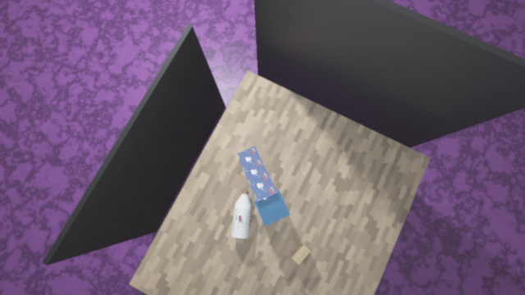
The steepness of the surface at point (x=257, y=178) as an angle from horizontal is 30°.
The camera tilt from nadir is 10°.
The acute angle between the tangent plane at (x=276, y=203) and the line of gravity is 90°.
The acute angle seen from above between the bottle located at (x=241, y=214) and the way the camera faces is 8°.
